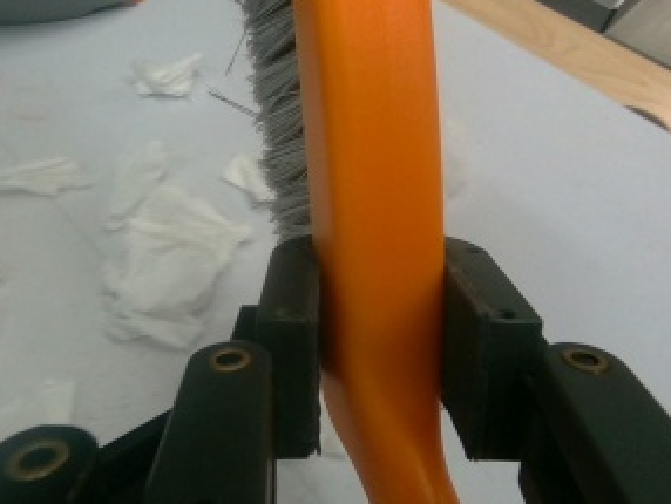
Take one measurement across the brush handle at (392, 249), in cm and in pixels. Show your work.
True size ≈ 2.2 cm
Opposite edges: (319, 255), (443, 245)
Apparent size = √((443 - 319)² + (255 - 245)²) = 124 px
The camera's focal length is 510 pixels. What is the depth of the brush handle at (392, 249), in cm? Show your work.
Distance from the camera = focal length · true size / apparent size = 510 · 2.2 / 124 = 9.0 cm
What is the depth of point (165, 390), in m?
0.20
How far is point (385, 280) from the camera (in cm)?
8.8
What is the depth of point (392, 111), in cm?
8.3
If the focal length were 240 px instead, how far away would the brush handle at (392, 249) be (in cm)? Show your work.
Distance from the camera = focal length · true size / apparent size = 240 · 2.2 / 124 = 4.3 cm
